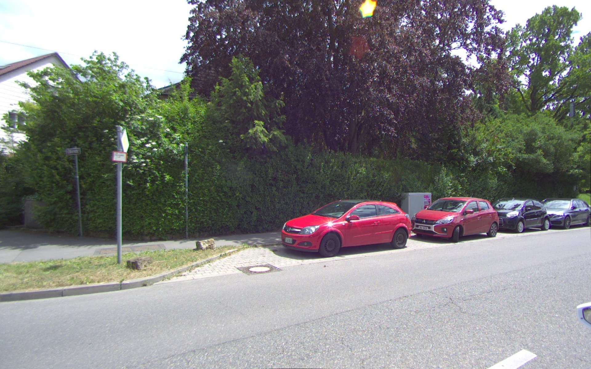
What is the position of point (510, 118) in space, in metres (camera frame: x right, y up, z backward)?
(15.89, 4.91, -22.67)

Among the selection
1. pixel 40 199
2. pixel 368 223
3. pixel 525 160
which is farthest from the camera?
pixel 525 160

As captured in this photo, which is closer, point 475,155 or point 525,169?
point 475,155

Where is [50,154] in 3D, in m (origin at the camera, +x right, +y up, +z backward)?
(-8.36, 1.06, -10.27)

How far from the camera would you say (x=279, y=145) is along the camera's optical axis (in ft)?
40.5

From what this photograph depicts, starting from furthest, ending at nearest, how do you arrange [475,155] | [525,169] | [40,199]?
1. [525,169]
2. [475,155]
3. [40,199]

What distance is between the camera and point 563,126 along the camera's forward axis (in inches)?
851

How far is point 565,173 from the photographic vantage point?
22370 millimetres

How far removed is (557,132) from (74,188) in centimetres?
2678

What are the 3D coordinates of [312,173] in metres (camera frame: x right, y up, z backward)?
(0.61, 0.54, -12.63)

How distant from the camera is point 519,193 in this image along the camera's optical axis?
21.1 m

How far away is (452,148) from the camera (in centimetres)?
1798

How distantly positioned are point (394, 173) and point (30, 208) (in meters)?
15.2

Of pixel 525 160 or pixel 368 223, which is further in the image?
pixel 525 160

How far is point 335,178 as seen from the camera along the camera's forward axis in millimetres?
13336

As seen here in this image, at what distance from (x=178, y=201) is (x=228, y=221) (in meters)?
1.81

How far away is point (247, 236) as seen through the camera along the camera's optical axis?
33.3 feet

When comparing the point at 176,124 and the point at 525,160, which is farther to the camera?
the point at 525,160

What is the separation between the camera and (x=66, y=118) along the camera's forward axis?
10147 millimetres

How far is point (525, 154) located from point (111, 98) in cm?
2293

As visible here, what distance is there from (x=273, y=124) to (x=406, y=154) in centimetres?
1132

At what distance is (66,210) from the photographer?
1020cm

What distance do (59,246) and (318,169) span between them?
9012mm
